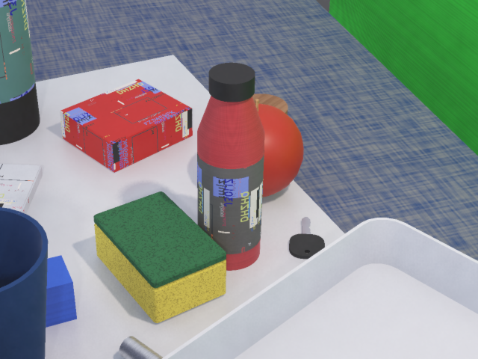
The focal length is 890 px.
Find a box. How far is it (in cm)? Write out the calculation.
Position in the image: (126, 124)
Edges: (75, 146), (181, 103)
Size in the image = √((181 − 75)² + (146 − 103)²) = 114 px
True size ≈ 9.9 cm
Distance = focal length × true size / size in the image = 890 × 9.9 / 114 = 77.3 cm
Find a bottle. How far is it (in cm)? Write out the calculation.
Position in the image: (231, 164)
Edges: (197, 166), (263, 166)
Size in the image = 263 − 197 = 66 px
True size ≈ 4.4 cm
Distance = focal length × true size / size in the image = 890 × 4.4 / 66 = 59.3 cm
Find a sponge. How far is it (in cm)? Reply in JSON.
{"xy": [160, 256], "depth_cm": 59.1}
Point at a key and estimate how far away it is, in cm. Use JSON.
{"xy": [305, 242], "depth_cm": 66.1}
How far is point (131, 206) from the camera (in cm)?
63.7
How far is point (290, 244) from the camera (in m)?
0.660
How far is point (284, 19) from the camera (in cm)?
100.7
